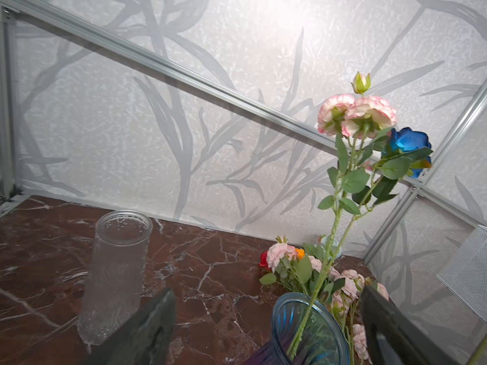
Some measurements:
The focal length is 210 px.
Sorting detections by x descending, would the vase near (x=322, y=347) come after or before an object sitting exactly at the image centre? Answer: before
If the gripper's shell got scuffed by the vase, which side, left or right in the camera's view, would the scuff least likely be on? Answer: left
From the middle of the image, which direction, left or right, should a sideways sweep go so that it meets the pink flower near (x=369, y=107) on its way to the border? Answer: right
